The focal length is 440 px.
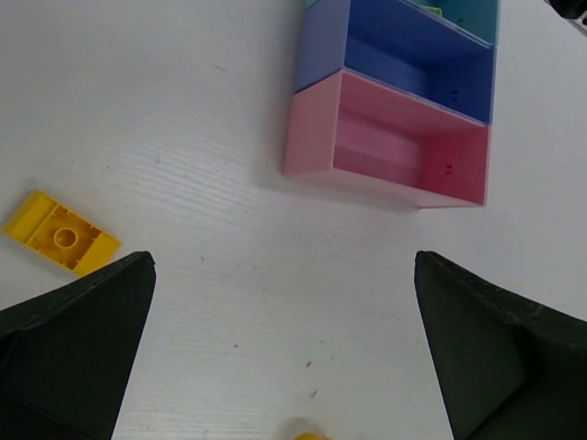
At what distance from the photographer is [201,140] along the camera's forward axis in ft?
1.087

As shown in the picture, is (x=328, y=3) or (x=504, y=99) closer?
(x=328, y=3)

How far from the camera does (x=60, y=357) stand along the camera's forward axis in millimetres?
94

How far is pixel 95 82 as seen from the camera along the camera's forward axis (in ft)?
0.968

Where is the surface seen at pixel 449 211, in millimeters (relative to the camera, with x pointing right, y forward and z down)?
(167, 466, -9)

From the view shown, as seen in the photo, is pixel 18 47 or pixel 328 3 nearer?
pixel 18 47

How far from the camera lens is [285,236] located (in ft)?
1.203

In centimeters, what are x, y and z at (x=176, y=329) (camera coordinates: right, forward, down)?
(-8.5, 32.0, 7.9)

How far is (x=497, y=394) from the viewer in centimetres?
9.0

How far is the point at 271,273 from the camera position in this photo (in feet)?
1.179

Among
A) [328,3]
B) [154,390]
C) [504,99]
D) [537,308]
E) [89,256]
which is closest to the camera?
[537,308]

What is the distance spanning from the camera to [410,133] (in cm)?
42.6

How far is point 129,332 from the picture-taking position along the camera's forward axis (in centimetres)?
13.3

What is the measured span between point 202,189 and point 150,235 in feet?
0.167

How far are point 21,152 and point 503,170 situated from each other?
484mm

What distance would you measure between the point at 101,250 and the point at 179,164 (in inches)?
3.29

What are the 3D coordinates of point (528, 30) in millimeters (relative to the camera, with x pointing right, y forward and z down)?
(299, 548, -241)

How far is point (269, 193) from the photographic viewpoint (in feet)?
1.181

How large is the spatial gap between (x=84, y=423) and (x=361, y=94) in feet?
0.984

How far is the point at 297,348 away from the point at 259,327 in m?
0.042

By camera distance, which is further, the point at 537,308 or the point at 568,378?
the point at 537,308

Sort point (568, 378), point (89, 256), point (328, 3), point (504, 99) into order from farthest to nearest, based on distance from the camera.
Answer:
point (504, 99) → point (328, 3) → point (89, 256) → point (568, 378)

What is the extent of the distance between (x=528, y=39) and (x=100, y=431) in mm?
625
